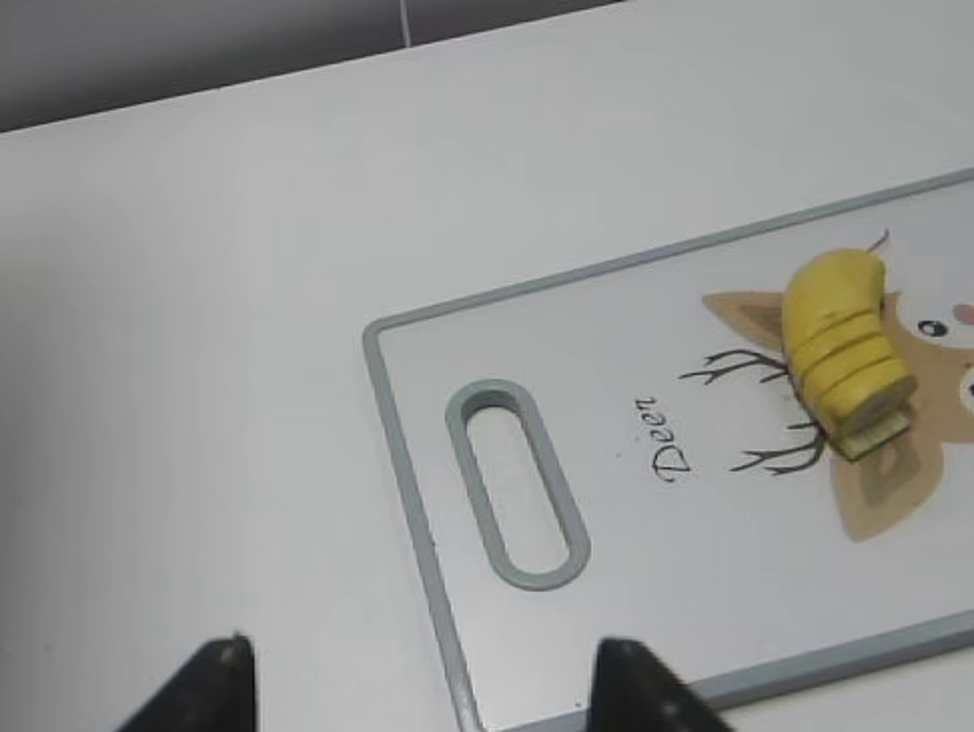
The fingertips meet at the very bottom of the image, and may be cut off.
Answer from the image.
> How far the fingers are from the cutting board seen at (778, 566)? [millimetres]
Around 281 mm to the cutting board.
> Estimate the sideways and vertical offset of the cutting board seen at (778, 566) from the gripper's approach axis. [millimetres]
Move 135 mm to the right and 95 mm down.
